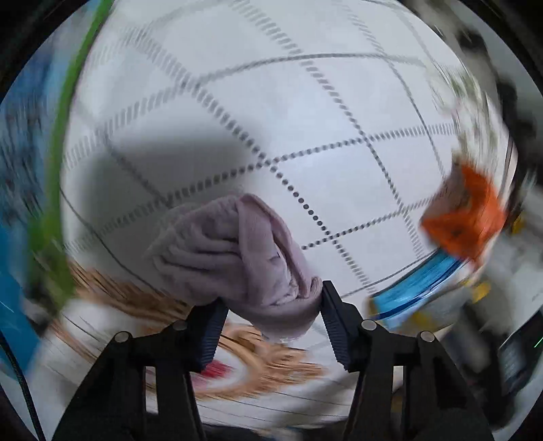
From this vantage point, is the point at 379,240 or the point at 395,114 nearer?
the point at 395,114

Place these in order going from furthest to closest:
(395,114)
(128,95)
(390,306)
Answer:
(390,306)
(395,114)
(128,95)

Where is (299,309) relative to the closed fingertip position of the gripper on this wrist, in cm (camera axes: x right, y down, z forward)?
(1.2, 0.2, -4.1)

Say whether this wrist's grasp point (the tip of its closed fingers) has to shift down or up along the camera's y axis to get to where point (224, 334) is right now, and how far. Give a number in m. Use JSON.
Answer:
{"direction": "down", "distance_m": 0.047}

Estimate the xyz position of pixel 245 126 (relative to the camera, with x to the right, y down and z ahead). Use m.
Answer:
(-0.014, -0.051, 0.094)

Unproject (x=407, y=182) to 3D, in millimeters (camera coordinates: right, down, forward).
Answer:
(92, -33, 119)

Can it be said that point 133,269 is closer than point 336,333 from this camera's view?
No

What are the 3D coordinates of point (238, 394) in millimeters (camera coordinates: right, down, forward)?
(-42, 199, 192)

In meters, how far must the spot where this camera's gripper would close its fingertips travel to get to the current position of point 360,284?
0.068

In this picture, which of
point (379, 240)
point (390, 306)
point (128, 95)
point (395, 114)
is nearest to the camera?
point (128, 95)

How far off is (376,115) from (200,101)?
0.099 metres

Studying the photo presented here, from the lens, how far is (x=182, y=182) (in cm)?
9.9

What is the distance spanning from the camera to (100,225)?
0.318 ft

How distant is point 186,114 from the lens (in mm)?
86

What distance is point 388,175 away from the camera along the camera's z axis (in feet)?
0.376

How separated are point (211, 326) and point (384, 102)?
15.3cm

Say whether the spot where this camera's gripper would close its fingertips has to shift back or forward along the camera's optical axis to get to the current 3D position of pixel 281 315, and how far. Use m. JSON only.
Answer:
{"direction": "back", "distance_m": 0.043}

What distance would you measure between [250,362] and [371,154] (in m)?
0.194

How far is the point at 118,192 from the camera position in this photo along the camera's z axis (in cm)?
9.3

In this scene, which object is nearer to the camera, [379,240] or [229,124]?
[229,124]

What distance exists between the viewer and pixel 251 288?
81 millimetres

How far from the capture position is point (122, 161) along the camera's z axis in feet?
0.287

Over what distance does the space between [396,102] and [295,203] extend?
95mm

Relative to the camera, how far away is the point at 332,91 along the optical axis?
0.091m

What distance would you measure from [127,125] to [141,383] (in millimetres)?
120

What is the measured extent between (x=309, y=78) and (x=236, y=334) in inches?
6.99

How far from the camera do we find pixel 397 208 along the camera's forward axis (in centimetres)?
12.5
